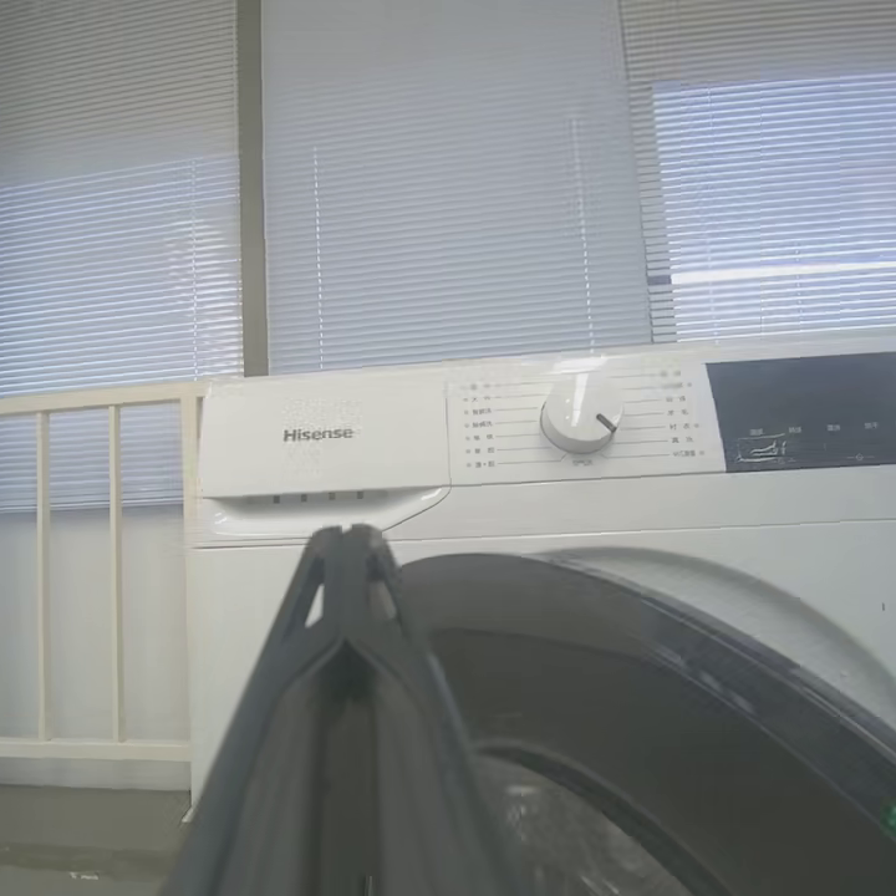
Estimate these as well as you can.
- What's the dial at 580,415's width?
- Something like 49 millimetres.
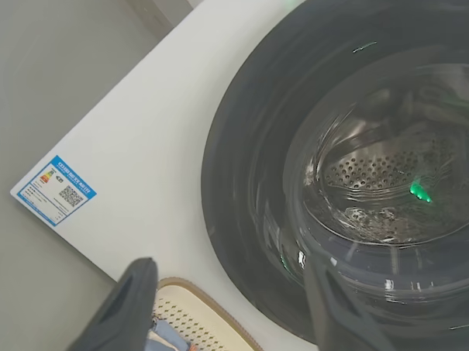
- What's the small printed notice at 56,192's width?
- Something like 67 millimetres.
